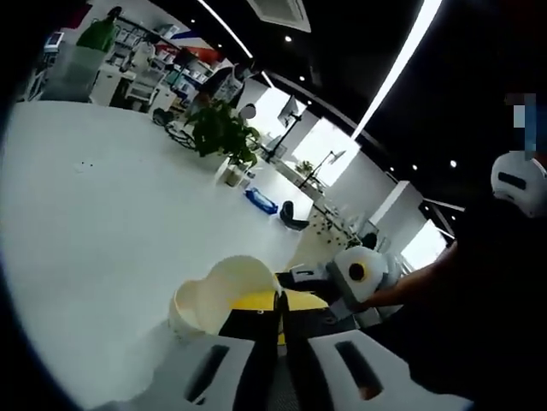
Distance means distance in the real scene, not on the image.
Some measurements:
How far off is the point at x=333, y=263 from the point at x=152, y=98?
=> 3.23 m.
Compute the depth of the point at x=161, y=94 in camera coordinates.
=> 2.09 m.
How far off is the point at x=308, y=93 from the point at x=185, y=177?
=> 5.55 m.
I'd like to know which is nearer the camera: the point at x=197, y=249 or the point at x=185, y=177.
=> The point at x=197, y=249.
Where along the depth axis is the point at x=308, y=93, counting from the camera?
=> 4.83 m.
